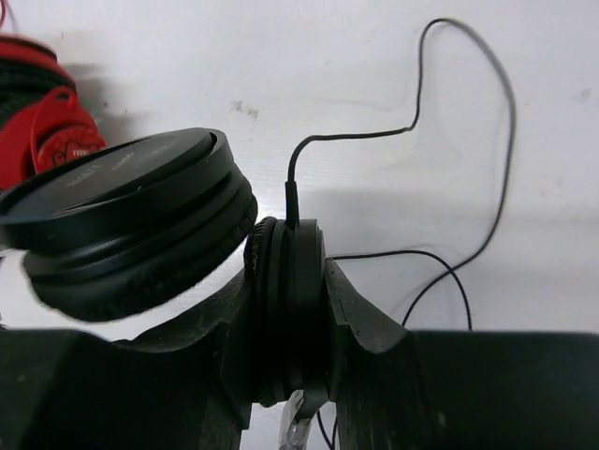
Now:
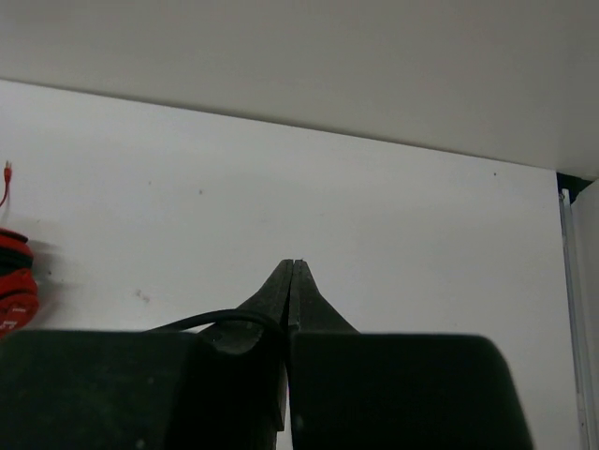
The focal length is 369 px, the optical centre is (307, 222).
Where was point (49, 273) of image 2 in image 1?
[105, 104]
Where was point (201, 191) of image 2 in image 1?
out of view
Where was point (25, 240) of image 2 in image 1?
[53, 56]
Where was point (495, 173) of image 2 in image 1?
out of view
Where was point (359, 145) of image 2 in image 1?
out of view
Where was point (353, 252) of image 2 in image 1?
out of view
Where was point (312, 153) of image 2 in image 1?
out of view
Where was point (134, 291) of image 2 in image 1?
[231, 104]
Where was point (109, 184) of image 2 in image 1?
out of view
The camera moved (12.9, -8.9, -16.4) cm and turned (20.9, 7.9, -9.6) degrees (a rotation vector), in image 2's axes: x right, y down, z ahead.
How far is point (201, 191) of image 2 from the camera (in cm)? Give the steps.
In image 1: out of view, so can't triangulate
Depth ≈ 54.7 cm
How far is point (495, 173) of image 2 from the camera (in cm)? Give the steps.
In image 1: out of view, so can't triangulate
Depth ≈ 55.9 cm
